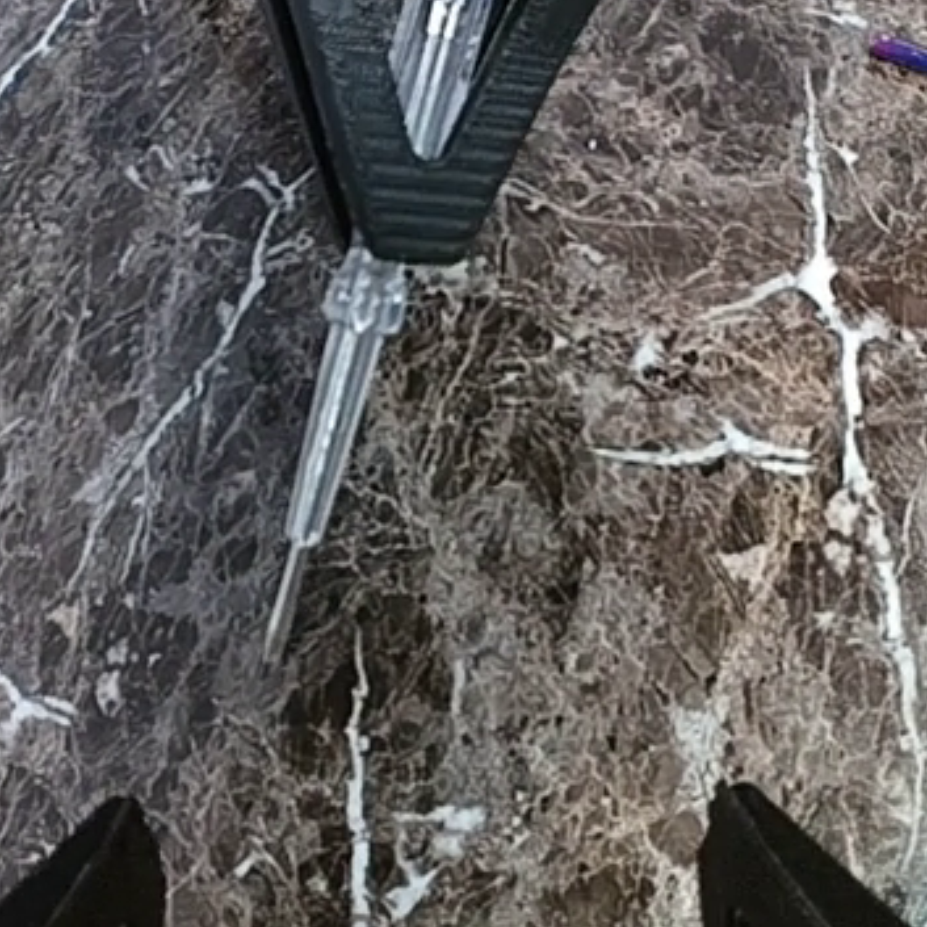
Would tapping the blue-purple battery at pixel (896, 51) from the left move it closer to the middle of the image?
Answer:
no
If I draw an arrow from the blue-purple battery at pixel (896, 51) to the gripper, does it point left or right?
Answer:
left
